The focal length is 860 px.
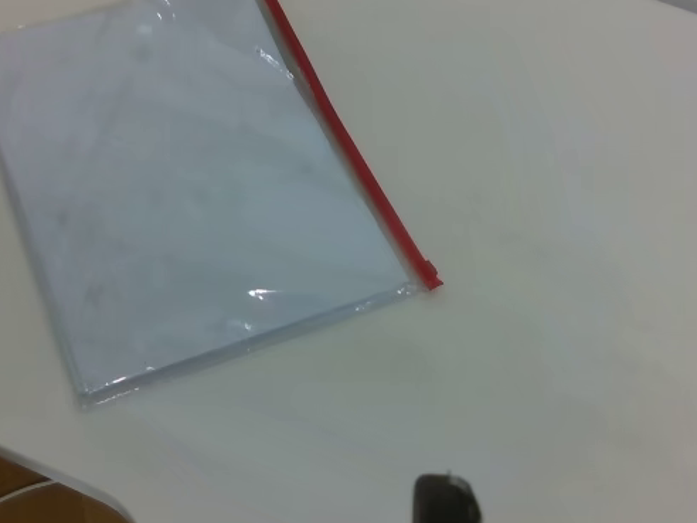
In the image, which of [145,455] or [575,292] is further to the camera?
[575,292]

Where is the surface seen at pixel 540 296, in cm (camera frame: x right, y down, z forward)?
(12.3, 2.3, 56.3)

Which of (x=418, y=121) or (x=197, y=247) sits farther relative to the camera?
(x=418, y=121)

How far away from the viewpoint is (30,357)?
49.7 cm

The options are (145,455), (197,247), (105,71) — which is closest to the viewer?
(145,455)

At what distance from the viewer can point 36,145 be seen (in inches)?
22.92

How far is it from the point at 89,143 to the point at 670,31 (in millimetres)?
463

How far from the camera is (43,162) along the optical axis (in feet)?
1.885

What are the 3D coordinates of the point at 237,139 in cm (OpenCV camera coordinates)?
(-7.8, -8.6, 60.5)

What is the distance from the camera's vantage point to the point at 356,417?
501 millimetres

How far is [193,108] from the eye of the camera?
616 millimetres

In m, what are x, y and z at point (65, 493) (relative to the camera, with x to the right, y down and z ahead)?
(-0.169, 0.139, 0.504)

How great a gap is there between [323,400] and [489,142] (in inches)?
9.43

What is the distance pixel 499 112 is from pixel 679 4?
22.9cm

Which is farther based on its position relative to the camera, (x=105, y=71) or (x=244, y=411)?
(x=105, y=71)

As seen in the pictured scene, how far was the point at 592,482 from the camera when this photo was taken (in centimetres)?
49.8

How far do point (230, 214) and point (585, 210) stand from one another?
24.4cm

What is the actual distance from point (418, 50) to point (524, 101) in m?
0.090

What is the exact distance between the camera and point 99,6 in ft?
2.171

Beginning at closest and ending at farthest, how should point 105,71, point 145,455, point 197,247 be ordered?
point 145,455 → point 197,247 → point 105,71

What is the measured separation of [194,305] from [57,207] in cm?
11.7

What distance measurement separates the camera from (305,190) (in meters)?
0.587

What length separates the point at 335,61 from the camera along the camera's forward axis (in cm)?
65.8
